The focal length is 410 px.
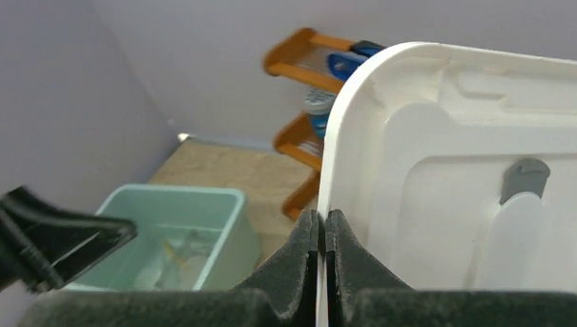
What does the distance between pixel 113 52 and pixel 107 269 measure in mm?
505

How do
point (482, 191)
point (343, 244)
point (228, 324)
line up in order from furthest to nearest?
point (482, 191), point (343, 244), point (228, 324)

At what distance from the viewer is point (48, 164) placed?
88.3 cm

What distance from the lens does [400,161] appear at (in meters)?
0.147

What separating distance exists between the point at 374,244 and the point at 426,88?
0.061 m

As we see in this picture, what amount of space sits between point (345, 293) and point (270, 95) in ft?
2.598

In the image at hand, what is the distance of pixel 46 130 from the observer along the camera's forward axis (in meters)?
0.874

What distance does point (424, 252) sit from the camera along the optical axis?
16.3cm

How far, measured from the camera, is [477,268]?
0.554 ft

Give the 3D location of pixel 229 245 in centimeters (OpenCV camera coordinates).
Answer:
(-8.7, 12.3, 62.8)

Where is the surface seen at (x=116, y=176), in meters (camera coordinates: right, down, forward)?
(-0.404, 0.032, 1.016)

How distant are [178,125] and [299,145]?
20.34 inches

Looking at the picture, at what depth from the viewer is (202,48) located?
85.0cm

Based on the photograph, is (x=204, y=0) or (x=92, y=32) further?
(x=92, y=32)

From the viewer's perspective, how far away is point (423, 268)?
0.541 feet

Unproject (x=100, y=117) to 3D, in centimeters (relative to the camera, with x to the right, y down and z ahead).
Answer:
(-42.0, -10.3, 96.9)

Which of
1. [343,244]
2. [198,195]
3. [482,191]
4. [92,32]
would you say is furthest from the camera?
[92,32]

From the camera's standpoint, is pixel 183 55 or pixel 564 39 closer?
pixel 564 39

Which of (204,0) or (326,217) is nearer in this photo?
(326,217)

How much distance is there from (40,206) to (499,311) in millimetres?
484

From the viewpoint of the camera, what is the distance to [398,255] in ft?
0.529

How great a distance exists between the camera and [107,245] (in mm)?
431

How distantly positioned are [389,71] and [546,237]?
0.345 ft
